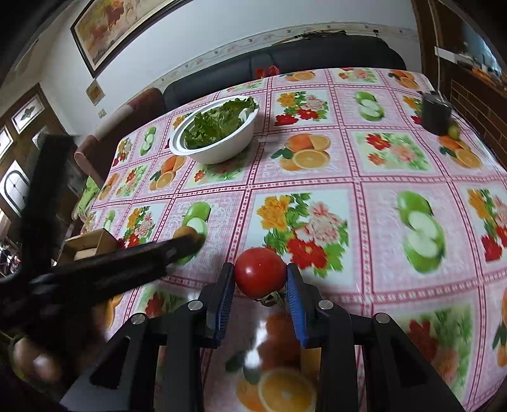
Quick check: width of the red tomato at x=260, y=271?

About 3.1 cm across.

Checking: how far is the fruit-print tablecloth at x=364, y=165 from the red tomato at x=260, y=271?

roughly 17.5 cm

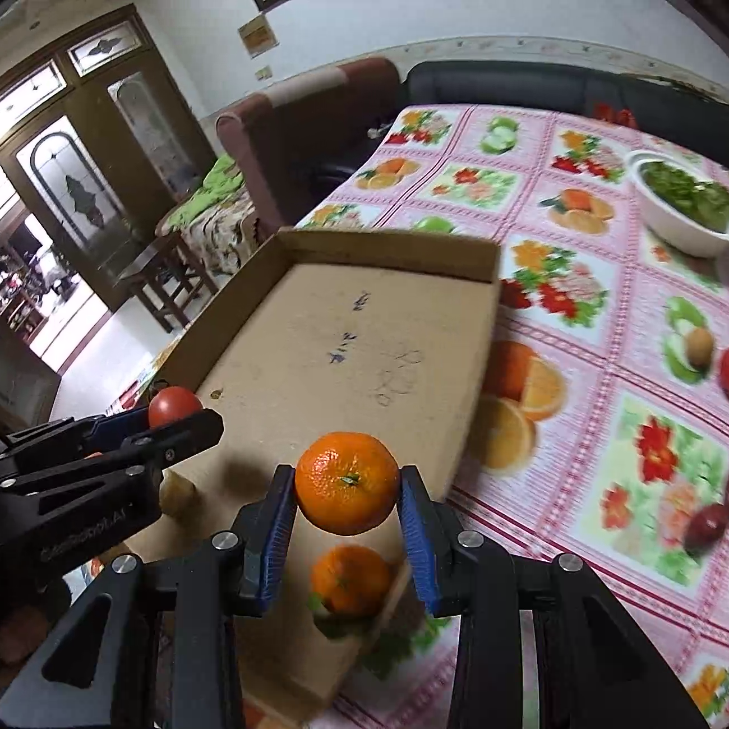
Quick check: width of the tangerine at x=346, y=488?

About 3.4 cm across.

